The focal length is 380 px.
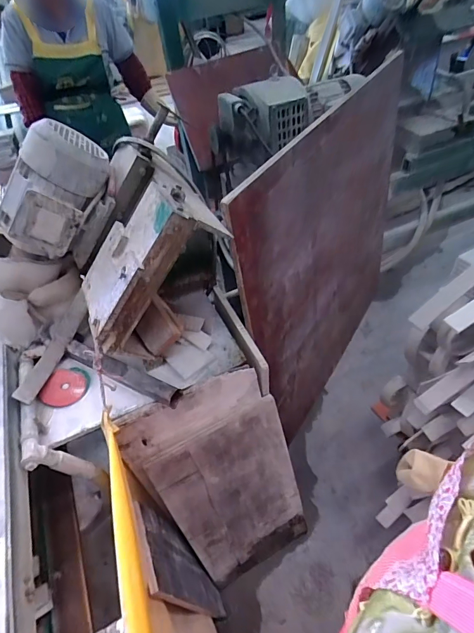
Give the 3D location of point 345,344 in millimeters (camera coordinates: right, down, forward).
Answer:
(462, 117, 1637)

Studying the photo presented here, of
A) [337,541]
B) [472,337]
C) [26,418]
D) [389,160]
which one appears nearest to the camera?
[26,418]

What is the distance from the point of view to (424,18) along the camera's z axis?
1.404 metres

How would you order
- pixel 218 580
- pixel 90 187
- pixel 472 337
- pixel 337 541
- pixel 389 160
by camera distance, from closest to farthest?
pixel 90 187 < pixel 472 337 < pixel 218 580 < pixel 337 541 < pixel 389 160

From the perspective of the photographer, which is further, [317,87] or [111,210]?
[317,87]

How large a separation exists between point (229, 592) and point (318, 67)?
218.9 centimetres

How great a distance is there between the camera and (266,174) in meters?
0.749

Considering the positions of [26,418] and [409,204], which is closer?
[26,418]

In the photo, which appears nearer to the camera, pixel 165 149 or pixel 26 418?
pixel 26 418

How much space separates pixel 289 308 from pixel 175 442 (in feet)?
1.557

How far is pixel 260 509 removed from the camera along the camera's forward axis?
0.997 m

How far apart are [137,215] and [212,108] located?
71.9 centimetres

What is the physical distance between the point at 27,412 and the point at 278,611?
2.759 ft

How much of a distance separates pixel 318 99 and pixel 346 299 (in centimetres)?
71.2

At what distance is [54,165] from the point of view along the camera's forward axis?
2.285 feet

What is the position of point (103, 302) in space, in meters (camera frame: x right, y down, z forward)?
(-0.234, -0.024, 0.675)

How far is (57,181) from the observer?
713 millimetres

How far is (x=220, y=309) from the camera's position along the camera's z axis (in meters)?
0.949

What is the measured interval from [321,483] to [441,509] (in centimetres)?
111.6

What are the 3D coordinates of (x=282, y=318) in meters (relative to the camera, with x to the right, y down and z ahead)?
(0.124, 0.006, 1.041)

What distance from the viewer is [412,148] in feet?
5.449

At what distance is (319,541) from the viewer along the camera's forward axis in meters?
1.141

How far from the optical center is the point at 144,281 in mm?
666
